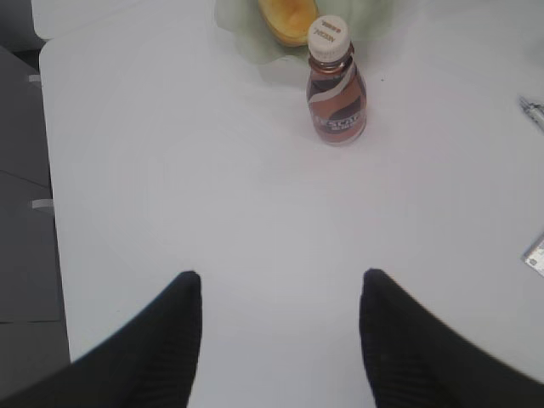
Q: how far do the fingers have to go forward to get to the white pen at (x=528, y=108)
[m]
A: 0.331 m
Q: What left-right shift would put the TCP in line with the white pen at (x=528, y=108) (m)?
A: right: 0.256 m
